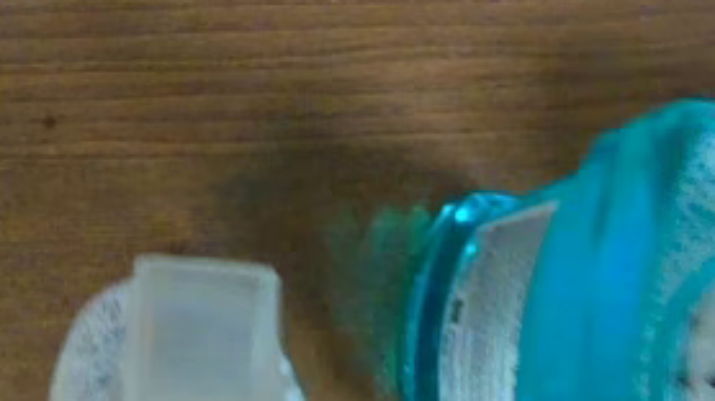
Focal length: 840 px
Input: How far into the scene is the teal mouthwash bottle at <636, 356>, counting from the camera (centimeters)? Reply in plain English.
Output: Seen from the camera, the teal mouthwash bottle at <636, 356> lies at a depth of 11.1 cm.
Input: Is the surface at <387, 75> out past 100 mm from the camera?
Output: yes
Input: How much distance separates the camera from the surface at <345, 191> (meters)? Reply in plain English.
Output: The camera sees the surface at <345, 191> at a depth of 0.246 m.
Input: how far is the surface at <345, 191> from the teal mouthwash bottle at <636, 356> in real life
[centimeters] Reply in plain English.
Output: The teal mouthwash bottle at <636, 356> and the surface at <345, 191> sit about 14.3 cm from each other.
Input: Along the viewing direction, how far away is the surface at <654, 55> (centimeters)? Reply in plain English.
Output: From the viewpoint of this photo, the surface at <654, 55> is 26.6 cm away.
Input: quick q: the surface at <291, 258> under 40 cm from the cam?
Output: yes
